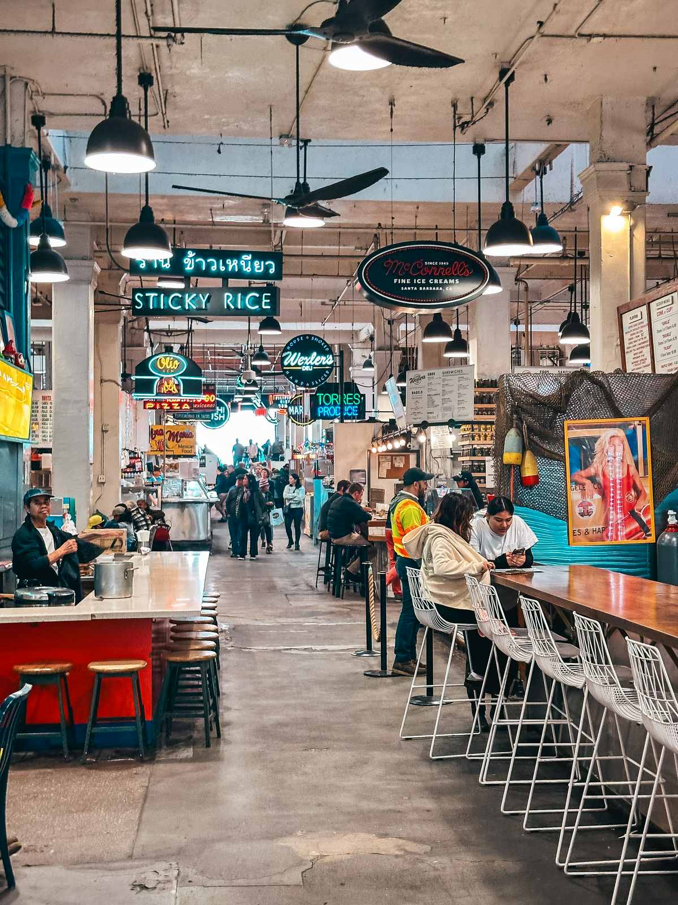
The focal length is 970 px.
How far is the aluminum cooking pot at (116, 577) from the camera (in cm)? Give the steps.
Edges: (113, 559), (113, 599)
Actual size: about 27.2 cm
Apparent size = 599 - 559 = 40 px
Depth = focal length * actual size / apparent size = 970 * 27.2 / 40 = 659.6 cm
